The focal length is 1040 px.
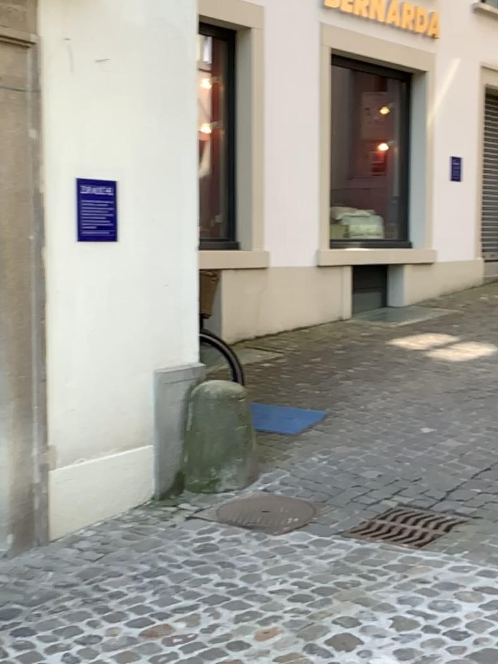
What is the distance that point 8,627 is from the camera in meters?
3.56

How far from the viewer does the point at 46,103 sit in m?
4.43

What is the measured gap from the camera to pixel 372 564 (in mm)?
4082

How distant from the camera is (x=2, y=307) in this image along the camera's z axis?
14.1 feet

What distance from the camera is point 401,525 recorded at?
4523 millimetres

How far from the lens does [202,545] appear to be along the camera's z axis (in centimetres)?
445
